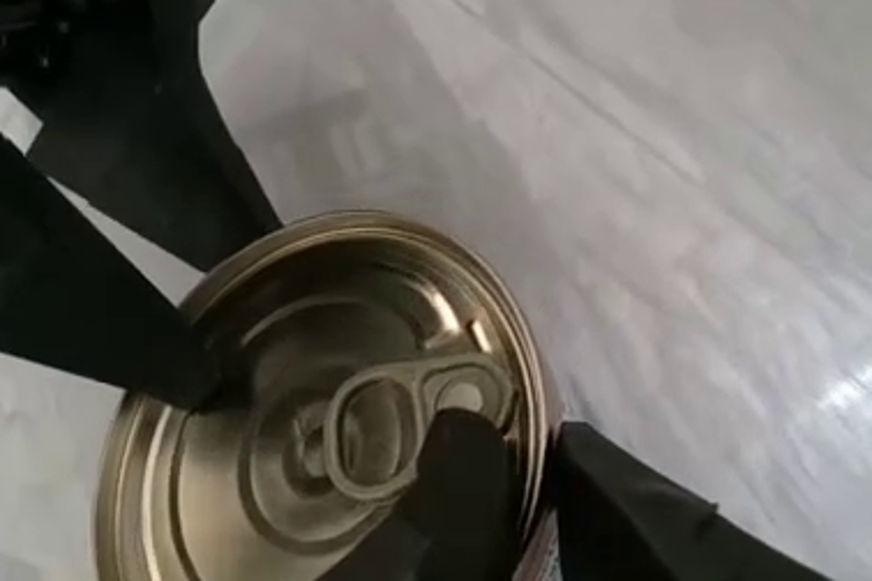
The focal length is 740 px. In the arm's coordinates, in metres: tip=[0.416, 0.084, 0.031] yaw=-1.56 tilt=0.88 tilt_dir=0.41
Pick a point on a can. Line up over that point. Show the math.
Can: at (358, 317)
Going straight down, the gripper lands at: (530, 447)
Error right in the picture ≈ -0.027 m
Error up in the picture ≈ 0.024 m
Picture right, in the arm's axes = (cos(yaw), sin(yaw)) = (cos(-1.56), sin(-1.56)) = (0.011, -1.000)
Picture up, in the arm's axes = (-sin(yaw), cos(yaw)) = (1.000, 0.011)
Move = error right × picture right + error up × picture up = -0.027 × (0.011, -1.000) + 0.024 × (1.000, 0.011) = (0.024, 0.027) m
New position = tip + move = (0.416, 0.084) + (0.024, 0.027) = (0.440, 0.111) m
Distance to move = √(0.024² + 0.027²) = 0.036 m
Lined up already (within 0.02 m)? 0.036 ≥ 0.02, so no
